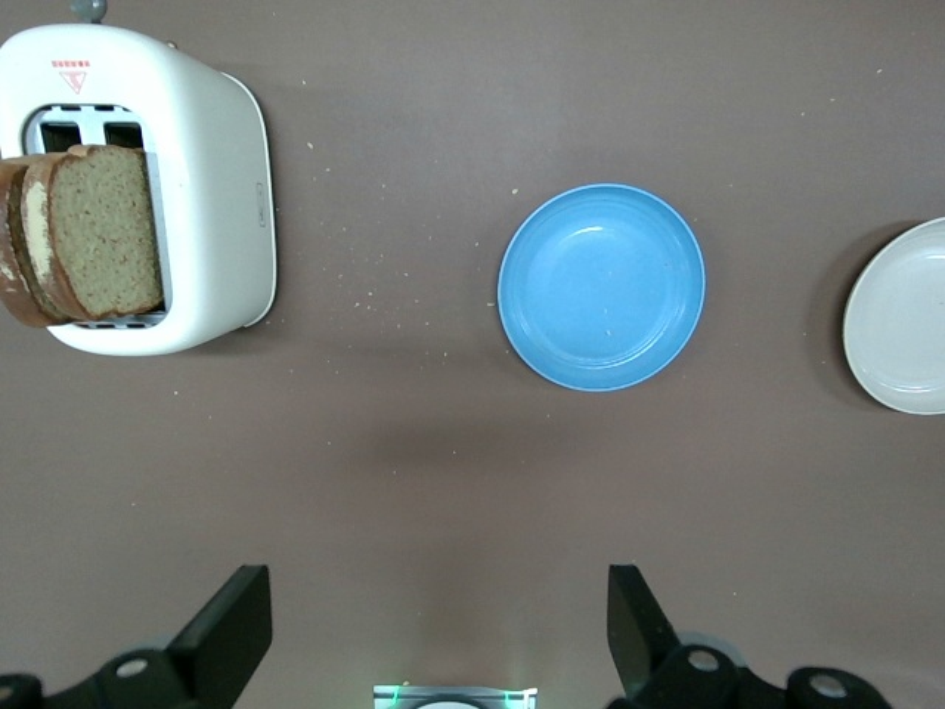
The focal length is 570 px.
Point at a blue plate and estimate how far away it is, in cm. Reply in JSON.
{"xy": [601, 276], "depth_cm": 55.9}
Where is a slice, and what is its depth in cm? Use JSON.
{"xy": [86, 195], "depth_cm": 34.5}
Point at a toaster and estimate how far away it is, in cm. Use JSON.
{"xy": [96, 84], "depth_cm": 37.1}
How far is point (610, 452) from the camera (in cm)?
61.2
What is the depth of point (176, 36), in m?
0.509
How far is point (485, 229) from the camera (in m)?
0.554
